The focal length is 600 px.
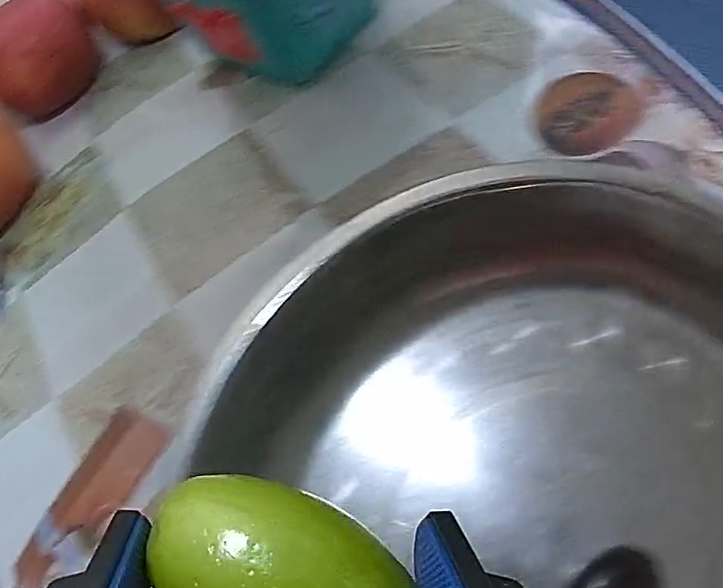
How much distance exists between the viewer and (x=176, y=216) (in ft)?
0.809

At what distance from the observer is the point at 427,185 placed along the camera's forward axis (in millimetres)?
187

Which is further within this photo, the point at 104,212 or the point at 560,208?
the point at 104,212

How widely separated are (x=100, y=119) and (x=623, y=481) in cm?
29.6

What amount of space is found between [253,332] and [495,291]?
0.081 metres

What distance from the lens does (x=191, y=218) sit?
0.801 feet

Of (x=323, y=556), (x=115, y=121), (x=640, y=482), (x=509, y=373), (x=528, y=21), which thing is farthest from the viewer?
(x=115, y=121)

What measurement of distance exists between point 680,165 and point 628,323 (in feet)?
0.238

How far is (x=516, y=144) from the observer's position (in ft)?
0.738

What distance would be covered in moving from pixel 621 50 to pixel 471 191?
0.124 meters

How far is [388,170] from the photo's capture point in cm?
23.2

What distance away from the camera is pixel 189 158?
260mm

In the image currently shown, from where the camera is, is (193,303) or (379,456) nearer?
(379,456)

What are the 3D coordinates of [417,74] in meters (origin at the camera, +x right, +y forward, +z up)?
(0.027, 0.251, 0.097)

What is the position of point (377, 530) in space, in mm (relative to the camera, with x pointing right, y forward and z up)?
(6, 178, -74)

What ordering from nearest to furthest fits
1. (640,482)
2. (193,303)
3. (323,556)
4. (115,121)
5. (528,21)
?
1. (323,556)
2. (640,482)
3. (193,303)
4. (528,21)
5. (115,121)

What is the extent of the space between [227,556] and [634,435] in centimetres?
13.8

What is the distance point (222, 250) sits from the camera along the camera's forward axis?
0.765ft

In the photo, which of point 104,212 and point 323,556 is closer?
point 323,556

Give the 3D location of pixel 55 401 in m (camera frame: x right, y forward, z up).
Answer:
(-0.127, 0.223, -0.043)

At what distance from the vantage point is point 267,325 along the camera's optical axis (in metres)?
0.181

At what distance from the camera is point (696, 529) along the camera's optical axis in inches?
6.16

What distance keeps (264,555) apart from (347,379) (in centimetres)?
10.6
